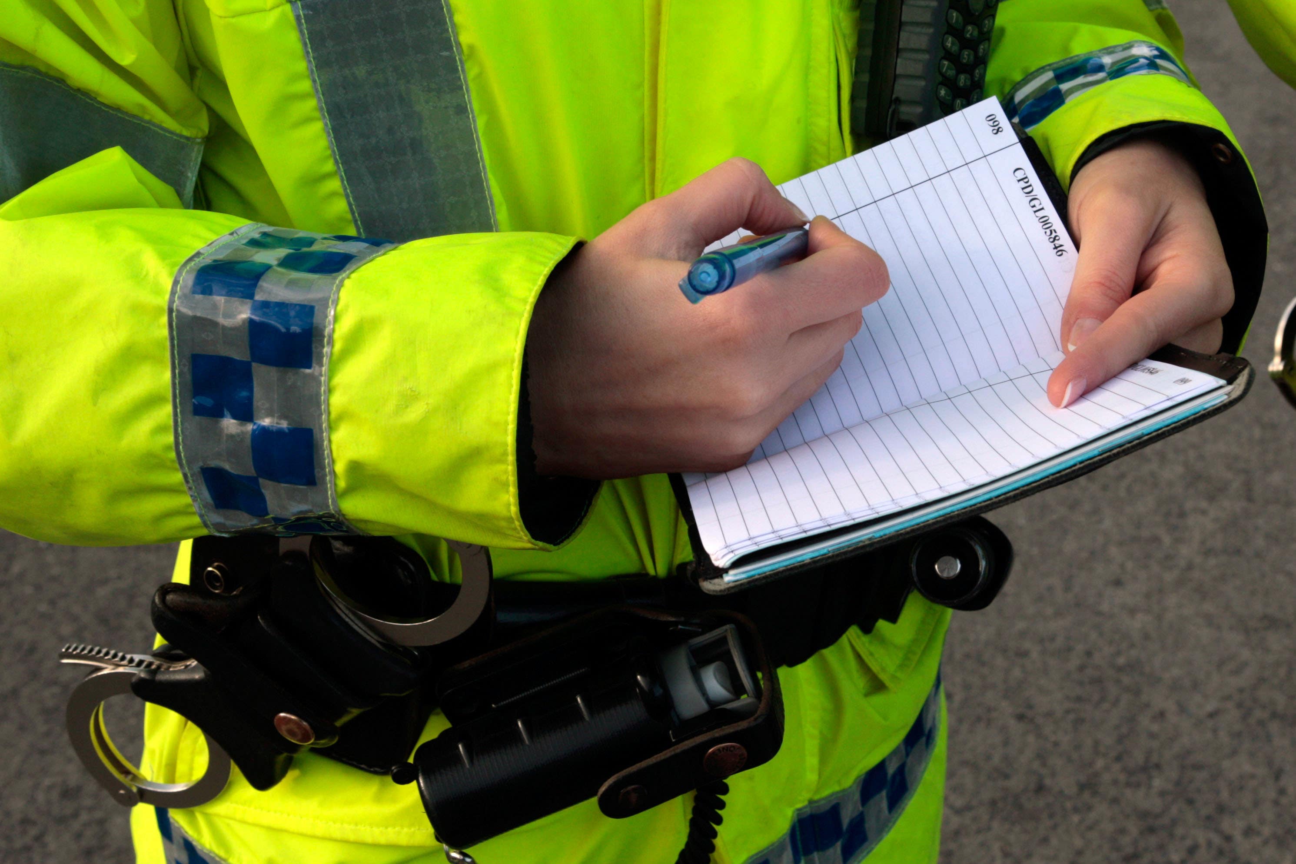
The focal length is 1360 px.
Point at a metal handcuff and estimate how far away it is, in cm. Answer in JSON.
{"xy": [218, 762], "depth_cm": 49.2}
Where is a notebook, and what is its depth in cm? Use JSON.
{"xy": [938, 365], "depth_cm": 46.8}
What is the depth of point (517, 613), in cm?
49.4
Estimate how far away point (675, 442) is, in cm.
44.2
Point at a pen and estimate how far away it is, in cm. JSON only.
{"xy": [742, 263], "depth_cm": 40.4}
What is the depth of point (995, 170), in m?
0.486
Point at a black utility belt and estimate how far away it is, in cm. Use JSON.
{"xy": [490, 667], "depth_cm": 48.4}
